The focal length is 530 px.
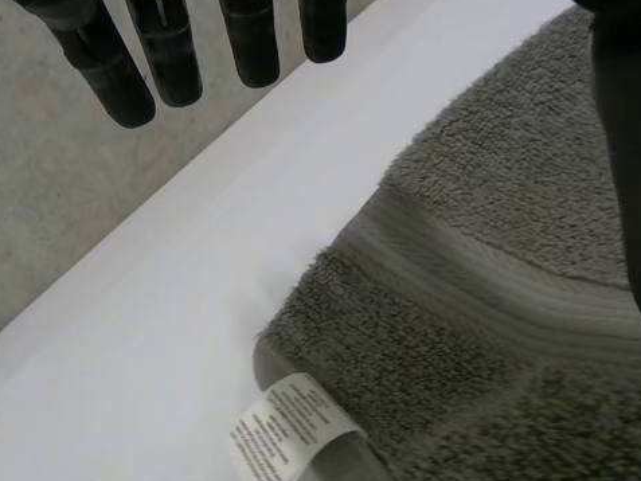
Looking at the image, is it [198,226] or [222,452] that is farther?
[198,226]

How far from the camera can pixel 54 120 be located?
22.12 inches

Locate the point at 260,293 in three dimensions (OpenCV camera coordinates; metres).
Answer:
(-0.035, 0.031, 0.307)

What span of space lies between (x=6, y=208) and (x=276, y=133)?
0.307 m

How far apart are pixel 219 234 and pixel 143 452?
0.600 ft

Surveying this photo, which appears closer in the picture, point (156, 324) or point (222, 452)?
point (222, 452)

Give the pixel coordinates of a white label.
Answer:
(288, 438)

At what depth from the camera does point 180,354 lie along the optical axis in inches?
12.22

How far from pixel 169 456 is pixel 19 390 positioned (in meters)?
0.253

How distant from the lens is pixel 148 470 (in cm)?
25.0

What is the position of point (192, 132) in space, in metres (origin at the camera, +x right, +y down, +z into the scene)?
(-0.148, -0.125, 0.621)

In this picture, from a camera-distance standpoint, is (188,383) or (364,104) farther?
(364,104)

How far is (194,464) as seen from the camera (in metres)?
0.234

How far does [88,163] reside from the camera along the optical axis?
0.587m

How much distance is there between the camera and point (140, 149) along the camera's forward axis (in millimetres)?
604

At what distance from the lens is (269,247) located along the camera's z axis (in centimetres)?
34.3

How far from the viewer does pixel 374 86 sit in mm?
442

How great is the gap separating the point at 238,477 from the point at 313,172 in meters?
0.229
